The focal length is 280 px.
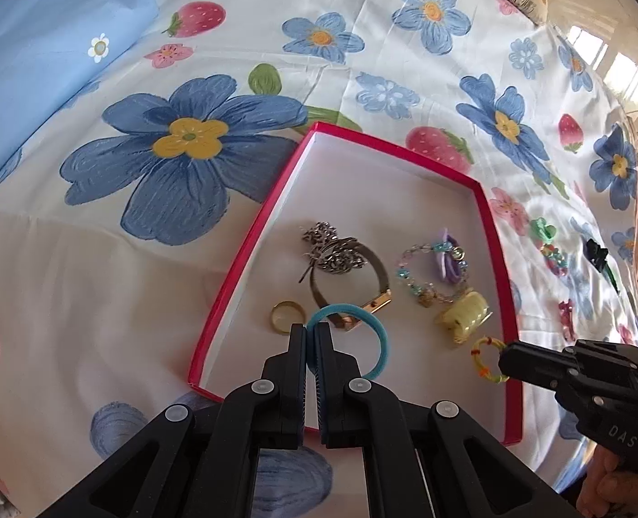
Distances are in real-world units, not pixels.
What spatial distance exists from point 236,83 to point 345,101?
0.162 meters

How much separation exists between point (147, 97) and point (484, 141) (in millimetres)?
541

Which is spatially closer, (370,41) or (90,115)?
(90,115)

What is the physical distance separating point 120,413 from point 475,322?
236mm

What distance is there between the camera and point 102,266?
15.1 centimetres

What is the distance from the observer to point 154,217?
197 mm

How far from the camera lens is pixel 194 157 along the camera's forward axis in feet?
0.795

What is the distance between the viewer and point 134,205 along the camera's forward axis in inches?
7.80

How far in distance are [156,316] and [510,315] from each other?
0.858 feet

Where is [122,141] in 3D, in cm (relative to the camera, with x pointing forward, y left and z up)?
(22.7, 21.0, 12.8)

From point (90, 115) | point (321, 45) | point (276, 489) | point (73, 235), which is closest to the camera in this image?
point (276, 489)

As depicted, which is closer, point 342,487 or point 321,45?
point 342,487

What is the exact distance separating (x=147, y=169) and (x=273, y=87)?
219 millimetres

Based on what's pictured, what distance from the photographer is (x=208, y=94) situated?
0.296 meters

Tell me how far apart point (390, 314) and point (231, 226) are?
0.449 ft

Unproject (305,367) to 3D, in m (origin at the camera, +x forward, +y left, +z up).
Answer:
(0.092, 0.005, -0.038)

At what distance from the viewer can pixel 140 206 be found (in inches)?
7.85

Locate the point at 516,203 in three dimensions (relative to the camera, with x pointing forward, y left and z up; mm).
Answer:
(332, -292, 82)

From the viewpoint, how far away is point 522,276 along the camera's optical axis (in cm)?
25.4

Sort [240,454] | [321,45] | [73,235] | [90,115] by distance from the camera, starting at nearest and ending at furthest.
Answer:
[240,454], [73,235], [90,115], [321,45]

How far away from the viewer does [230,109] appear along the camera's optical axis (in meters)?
0.290

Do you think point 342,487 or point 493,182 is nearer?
point 342,487

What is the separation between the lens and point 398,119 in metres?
0.380
